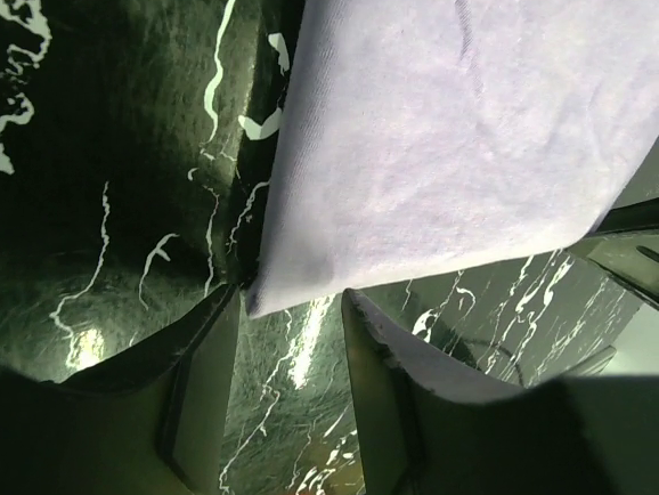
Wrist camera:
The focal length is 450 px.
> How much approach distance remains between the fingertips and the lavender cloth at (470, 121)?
0.057 m
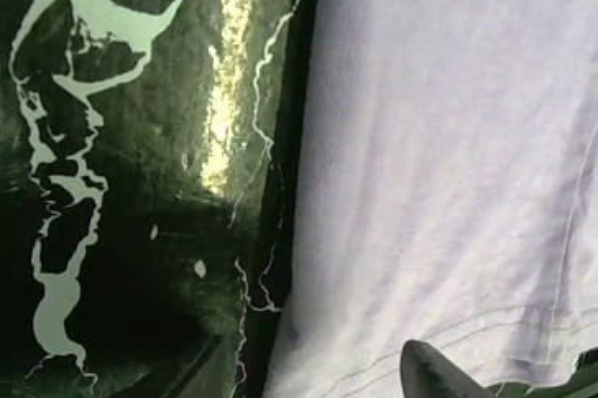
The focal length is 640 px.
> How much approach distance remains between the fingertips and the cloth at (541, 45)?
0.077 m
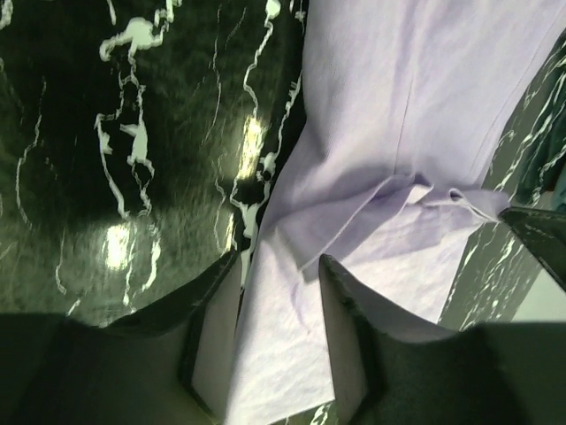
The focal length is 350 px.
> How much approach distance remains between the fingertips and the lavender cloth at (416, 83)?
0.108 m
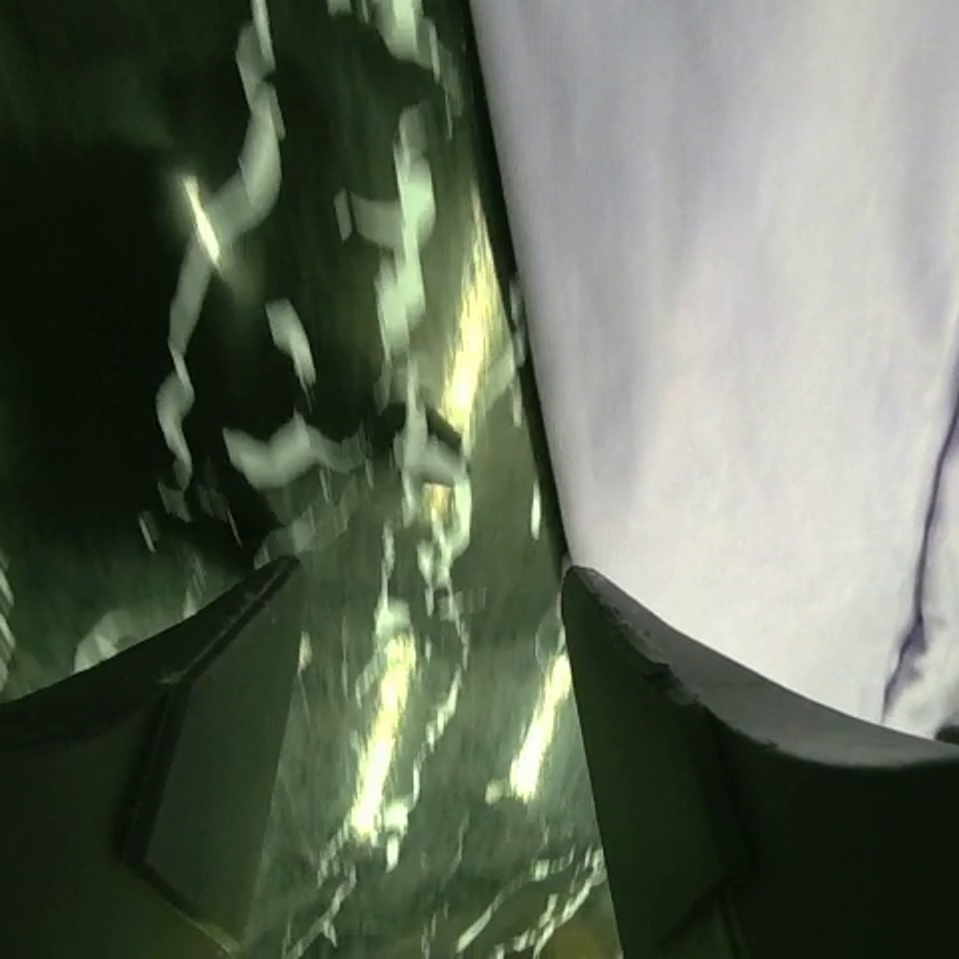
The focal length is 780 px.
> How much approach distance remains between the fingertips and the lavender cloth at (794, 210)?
0.063 m
